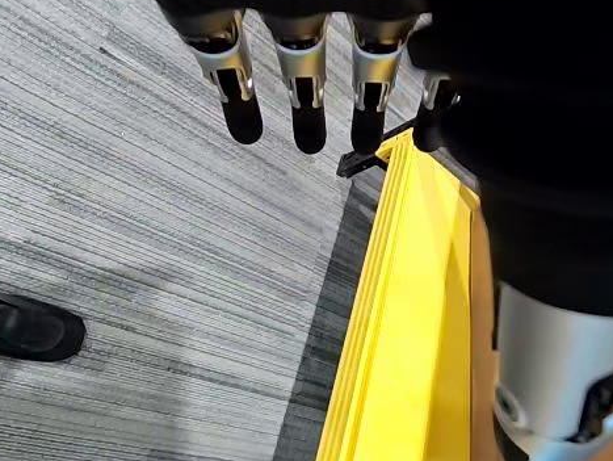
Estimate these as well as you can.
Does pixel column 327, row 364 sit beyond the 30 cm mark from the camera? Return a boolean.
True

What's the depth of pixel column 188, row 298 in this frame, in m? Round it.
Approximately 0.59 m.

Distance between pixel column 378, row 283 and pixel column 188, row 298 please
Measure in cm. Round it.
Approximately 27 cm.

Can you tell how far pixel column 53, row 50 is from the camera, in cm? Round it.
Approximately 59 cm.

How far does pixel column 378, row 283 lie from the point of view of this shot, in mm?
Approximately 533 mm.

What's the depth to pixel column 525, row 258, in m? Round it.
Approximately 0.06 m.

